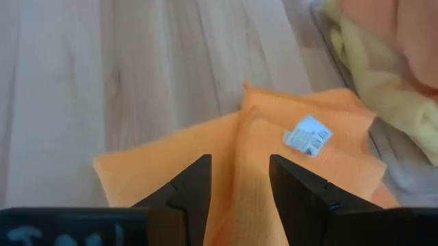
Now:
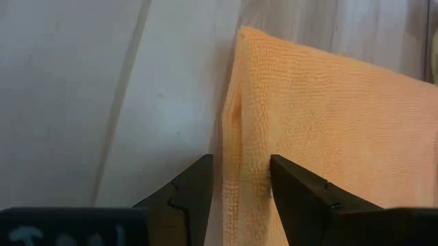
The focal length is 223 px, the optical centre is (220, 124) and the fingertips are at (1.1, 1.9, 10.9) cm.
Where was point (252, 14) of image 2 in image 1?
[120, 132]
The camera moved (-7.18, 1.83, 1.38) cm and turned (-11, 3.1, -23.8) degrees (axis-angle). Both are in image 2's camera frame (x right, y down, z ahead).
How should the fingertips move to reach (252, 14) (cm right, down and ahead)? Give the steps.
In image 1: (120, 132)
Lens distortion: small
With the camera's turn undone = (120, 132) rotated by (11, -3.1, 23.8) degrees = (117, 43)
Disparity in x = 117 − 252 = -135 px
Pixels from centre = 117 − 220 = -103 px
Depth = (focal length × move right − pixels from centre × move ahead) / disparity = (223 × (-7.18) − (-103) × 1.38) / (-135) = (-1601.14 − (-142.14)) / (-135) = -1459 / (-135) = 10.8 cm
Right of the camera = (x − centre x) × depth / focal length = (252 − 220) × 10.8 / 223 = 1.5 cm
Down from the camera = (y − centre y) × depth / focal length = (14 − 124) × 10.8 / 223 = -5.3 cm
Offset = (right, down, depth) − fingertips = (1.5, -5.3, 10.8) − (1.1, 1.9, 10.9) = (0.4, -7.2, -0.1) cm
Is that point where the fingertips would close? no
